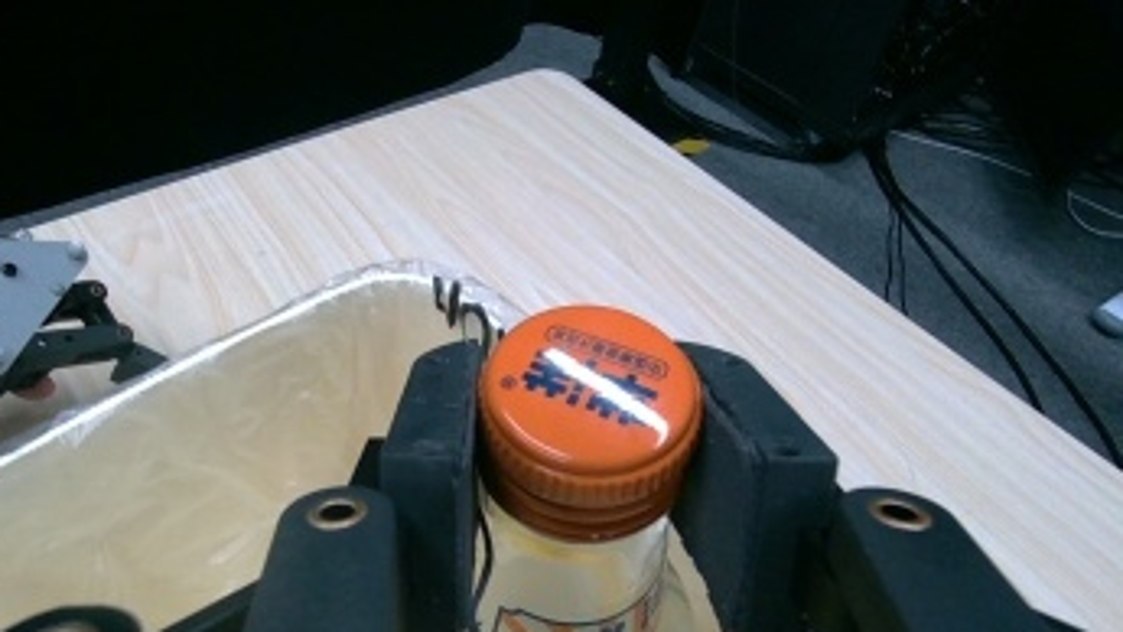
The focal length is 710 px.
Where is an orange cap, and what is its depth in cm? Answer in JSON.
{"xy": [587, 379], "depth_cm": 8.8}
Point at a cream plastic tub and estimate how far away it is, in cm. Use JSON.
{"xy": [118, 513], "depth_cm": 18.9}
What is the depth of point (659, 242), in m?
0.45
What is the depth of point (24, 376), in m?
0.29
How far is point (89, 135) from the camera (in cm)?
108.5
